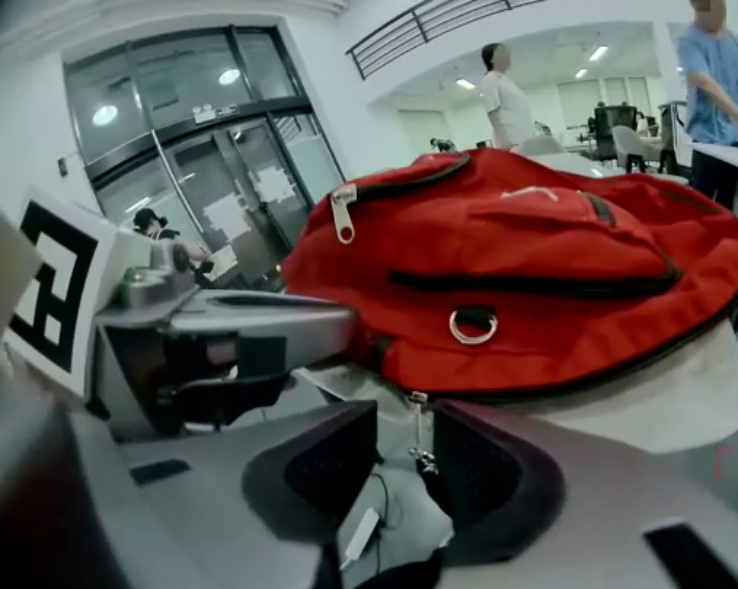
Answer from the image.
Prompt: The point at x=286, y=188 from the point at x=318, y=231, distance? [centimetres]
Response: 370.0 centimetres.

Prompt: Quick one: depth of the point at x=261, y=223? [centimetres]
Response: 307.6 centimetres.

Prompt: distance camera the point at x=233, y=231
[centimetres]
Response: 282.9 centimetres.

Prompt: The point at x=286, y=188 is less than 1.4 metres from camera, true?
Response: No.

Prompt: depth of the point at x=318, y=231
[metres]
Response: 0.182 metres.

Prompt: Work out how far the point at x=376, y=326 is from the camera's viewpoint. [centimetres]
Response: 17.5 centimetres.

